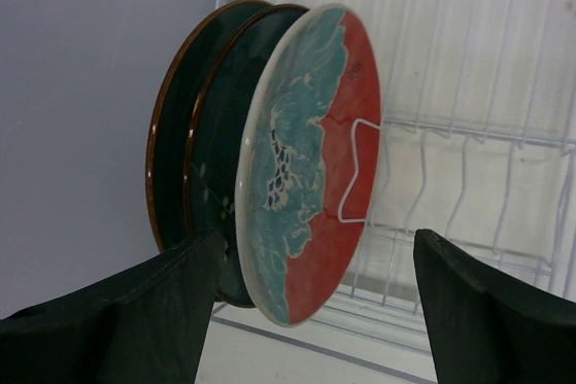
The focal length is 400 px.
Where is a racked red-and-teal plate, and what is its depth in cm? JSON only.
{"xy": [310, 167], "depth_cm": 27.3}
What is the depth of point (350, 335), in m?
0.396
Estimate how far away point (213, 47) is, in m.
0.208
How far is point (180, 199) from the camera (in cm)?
20.2
